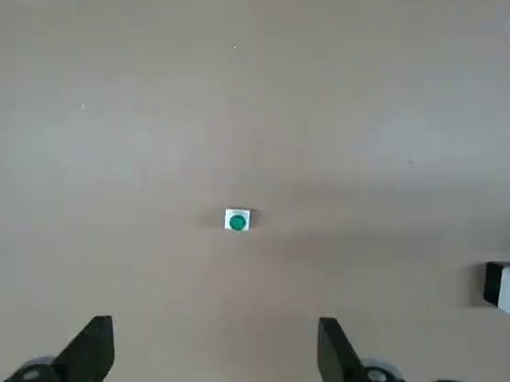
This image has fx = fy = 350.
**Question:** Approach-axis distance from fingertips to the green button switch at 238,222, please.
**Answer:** Around 364 millimeters to go.

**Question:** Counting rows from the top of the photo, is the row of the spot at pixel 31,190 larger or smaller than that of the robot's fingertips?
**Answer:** The row number is smaller for the spot at pixel 31,190.

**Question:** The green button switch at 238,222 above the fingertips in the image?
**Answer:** Yes.

